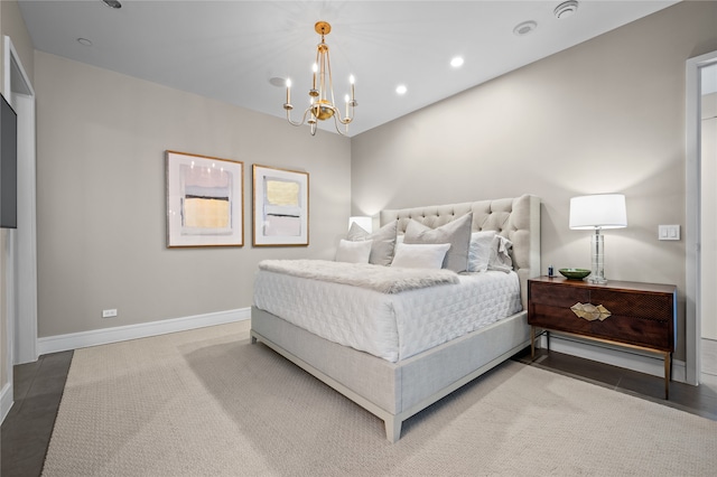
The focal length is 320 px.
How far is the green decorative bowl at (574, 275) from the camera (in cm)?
260.7
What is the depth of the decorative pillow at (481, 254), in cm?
290.4
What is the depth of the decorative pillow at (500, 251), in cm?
307.8
